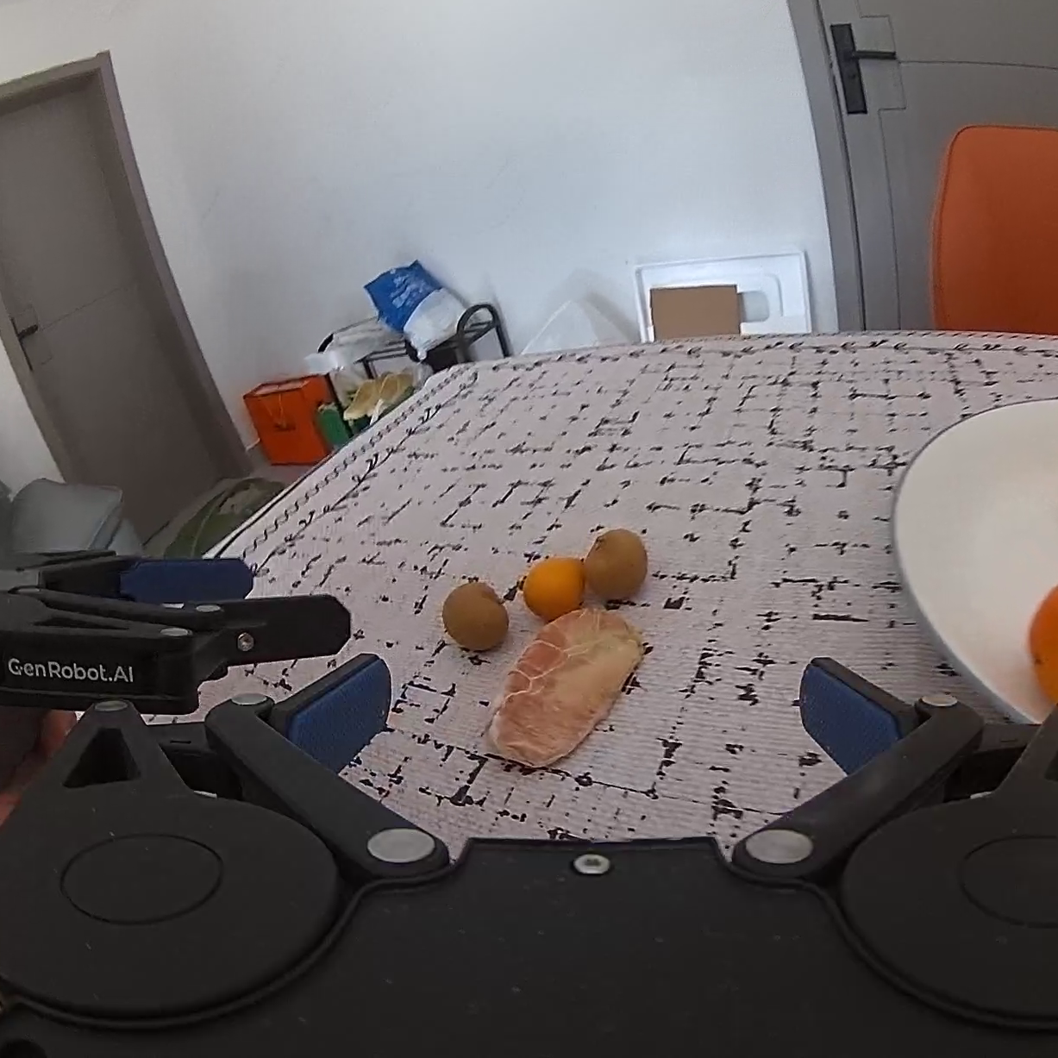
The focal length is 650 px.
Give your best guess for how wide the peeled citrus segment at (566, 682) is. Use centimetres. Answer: 3.5 cm, roughly.
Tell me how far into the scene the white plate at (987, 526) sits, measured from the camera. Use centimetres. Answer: Its depth is about 22.2 cm.
